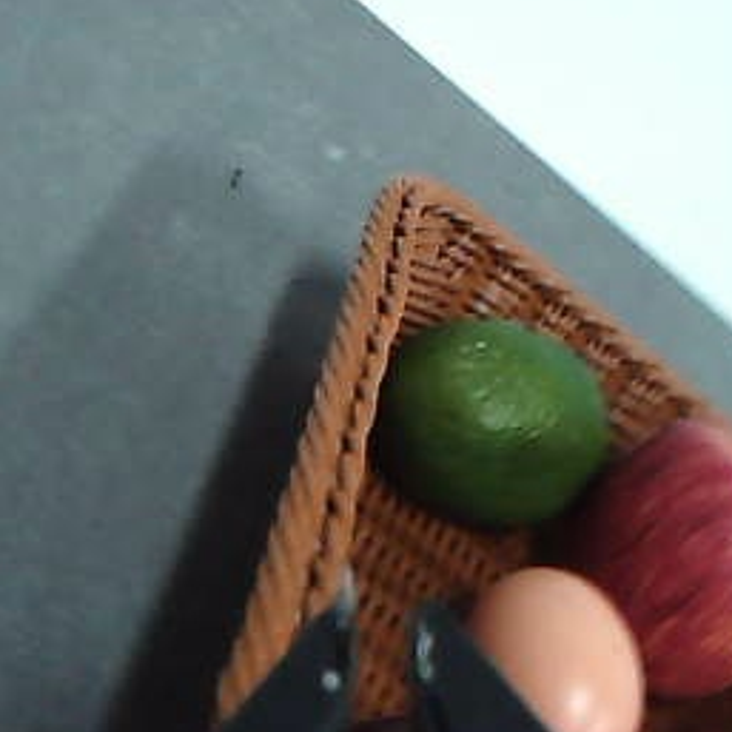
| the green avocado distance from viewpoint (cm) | 35.0 |
